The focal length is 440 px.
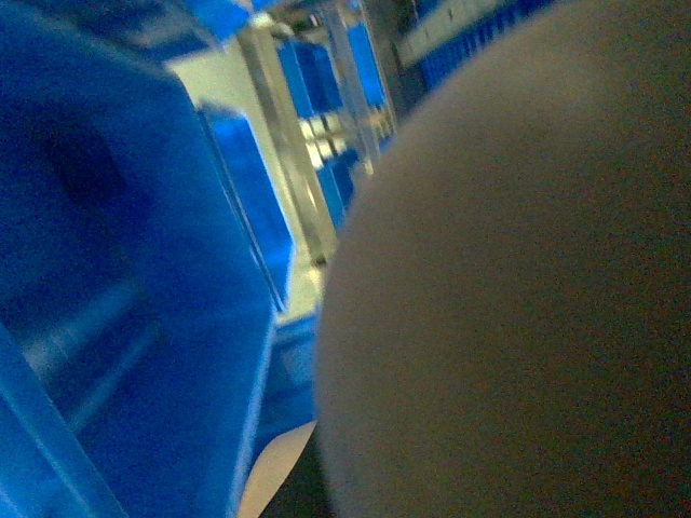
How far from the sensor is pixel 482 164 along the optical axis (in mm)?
61

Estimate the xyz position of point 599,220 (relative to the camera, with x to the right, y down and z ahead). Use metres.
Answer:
(0.030, -0.006, 0.052)

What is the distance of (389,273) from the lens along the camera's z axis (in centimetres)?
6.5

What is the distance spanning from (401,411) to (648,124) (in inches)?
1.90

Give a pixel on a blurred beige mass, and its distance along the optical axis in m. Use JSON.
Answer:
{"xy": [507, 292], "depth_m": 0.055}

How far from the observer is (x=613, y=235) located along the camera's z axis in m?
0.05

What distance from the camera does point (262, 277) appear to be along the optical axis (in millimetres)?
584

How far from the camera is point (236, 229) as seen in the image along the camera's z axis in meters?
0.59

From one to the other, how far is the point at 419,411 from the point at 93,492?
165 mm

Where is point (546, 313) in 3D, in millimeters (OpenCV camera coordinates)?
(24, 6, 52)

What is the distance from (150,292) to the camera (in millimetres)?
563

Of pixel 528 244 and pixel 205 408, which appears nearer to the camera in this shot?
pixel 528 244

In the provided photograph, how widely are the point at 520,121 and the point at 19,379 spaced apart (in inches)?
6.92

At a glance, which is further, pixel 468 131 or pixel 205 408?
pixel 205 408

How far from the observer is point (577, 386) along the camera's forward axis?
49mm

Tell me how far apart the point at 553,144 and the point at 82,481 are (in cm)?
19.1

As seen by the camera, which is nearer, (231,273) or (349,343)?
(349,343)

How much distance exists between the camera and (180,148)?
1.737ft
